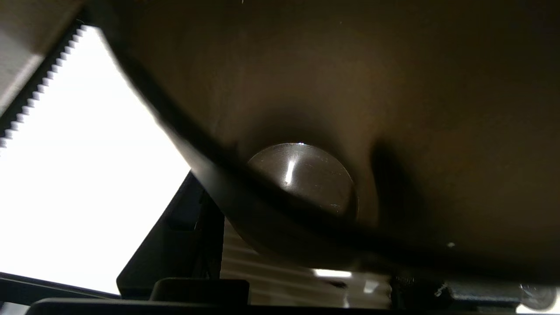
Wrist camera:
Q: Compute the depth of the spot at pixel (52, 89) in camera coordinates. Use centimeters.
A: 16.0 cm
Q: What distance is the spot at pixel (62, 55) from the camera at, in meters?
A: 0.173 m
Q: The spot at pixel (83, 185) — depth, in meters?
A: 0.136 m
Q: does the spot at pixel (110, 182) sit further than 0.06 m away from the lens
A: yes
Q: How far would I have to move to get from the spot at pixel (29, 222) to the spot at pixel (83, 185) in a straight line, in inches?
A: 1.0 in
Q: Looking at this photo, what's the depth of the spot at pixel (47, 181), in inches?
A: 5.4 in
